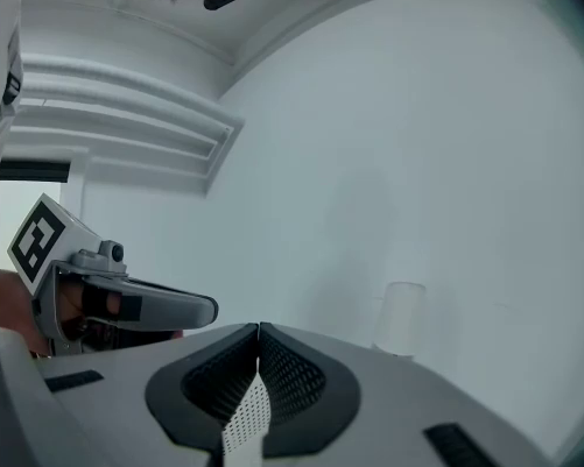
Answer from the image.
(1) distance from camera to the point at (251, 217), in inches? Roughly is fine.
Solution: 38 in
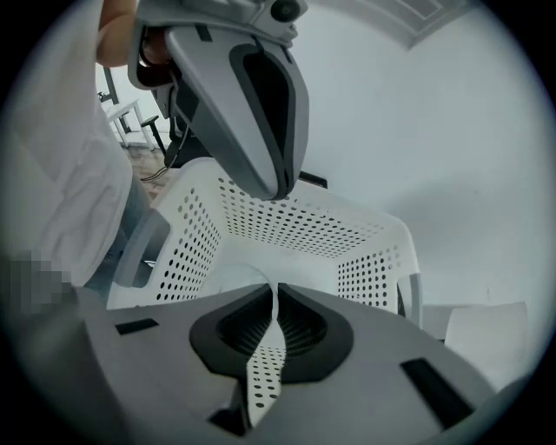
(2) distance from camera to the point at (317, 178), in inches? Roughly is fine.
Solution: 54 in
